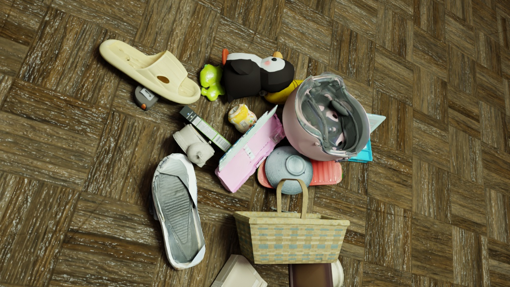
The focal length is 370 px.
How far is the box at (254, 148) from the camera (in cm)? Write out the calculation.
Edge pixels: (279, 120), (220, 182)
Physical size ≈ 21.8 cm
Size in the image = √((279 - 220)² + (182 - 120)²) = 86 px
Distance = focal length × physical size / size in the image = 370 × 21.8 / 86 = 93.8 cm
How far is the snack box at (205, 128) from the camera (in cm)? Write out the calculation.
Edge pixels: (182, 108), (228, 149)
Physical size ≈ 15.5 cm
Size in the image = √((228 - 182)² + (149 - 108)²) = 62 px
Distance = focal length × physical size / size in the image = 370 × 15.5 / 62 = 92.5 cm
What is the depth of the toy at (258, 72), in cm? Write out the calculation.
Edge pixels: (222, 76), (294, 76)
Physical size ≈ 19.0 cm
Size in the image = 294 - 222 = 72 px
Distance = focal length × physical size / size in the image = 370 × 19.0 / 72 = 97.6 cm
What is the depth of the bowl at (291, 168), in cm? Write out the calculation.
Edge pixels: (289, 145), (289, 194)
Physical size ≈ 12.9 cm
Size in the image = 194 - 145 = 49 px
Distance = focal length × physical size / size in the image = 370 × 12.9 / 49 = 97.4 cm
